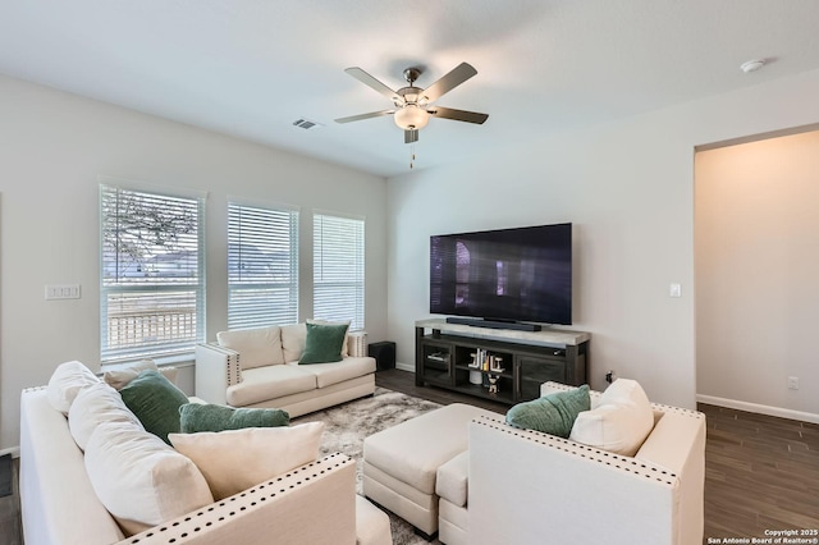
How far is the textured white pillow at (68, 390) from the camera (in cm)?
190.2
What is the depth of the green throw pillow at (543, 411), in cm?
169.5
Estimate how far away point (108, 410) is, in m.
1.52
